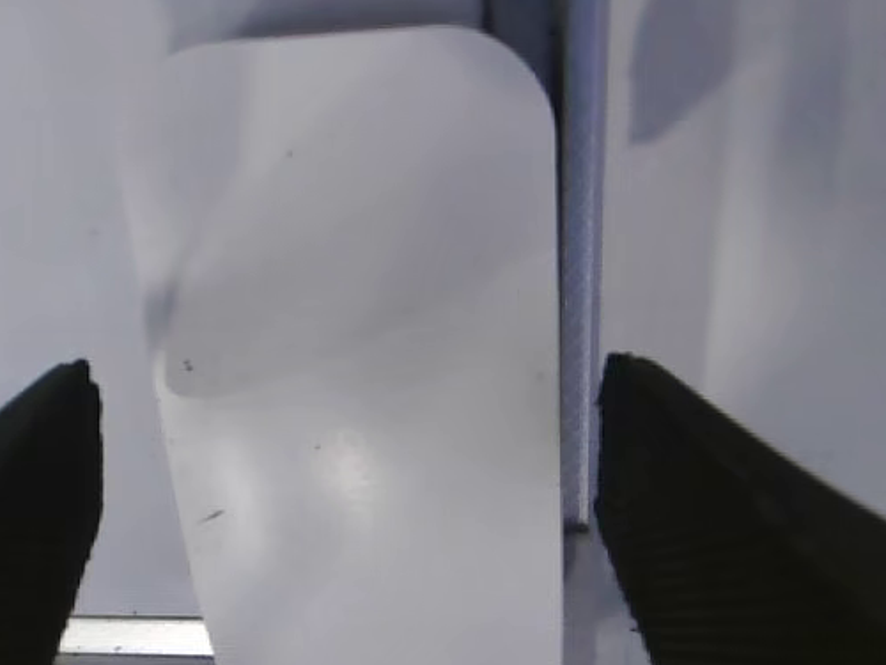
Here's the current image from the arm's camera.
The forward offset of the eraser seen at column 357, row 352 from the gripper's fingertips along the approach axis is 1.1 centimeters.
